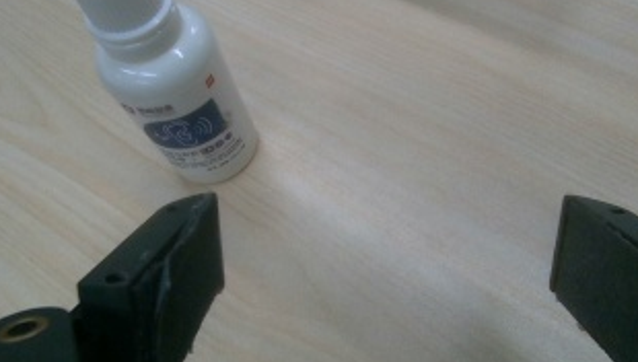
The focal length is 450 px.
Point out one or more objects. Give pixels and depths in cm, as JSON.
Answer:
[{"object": "bottle", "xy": [167, 68], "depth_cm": 10.6}]

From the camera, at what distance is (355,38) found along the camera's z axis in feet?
0.566

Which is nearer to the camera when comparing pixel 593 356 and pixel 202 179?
pixel 593 356

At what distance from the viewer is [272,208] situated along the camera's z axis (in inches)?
5.61

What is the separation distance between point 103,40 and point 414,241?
0.095 meters

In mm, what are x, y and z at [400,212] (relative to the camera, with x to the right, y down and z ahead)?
(25, 10, 137)

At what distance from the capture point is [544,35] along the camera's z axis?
0.534 ft

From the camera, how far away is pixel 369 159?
5.79 inches

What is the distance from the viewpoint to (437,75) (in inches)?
6.30

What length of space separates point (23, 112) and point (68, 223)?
5.5cm

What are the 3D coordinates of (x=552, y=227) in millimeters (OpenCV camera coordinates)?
(70, 14, 130)

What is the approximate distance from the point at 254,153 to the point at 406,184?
0.051 meters

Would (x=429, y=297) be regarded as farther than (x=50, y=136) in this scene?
No

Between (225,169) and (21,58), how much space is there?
111mm

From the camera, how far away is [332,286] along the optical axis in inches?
5.08

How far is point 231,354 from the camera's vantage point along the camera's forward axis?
0.405 ft

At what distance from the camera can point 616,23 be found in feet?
0.532

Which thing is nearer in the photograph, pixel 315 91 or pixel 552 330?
pixel 552 330
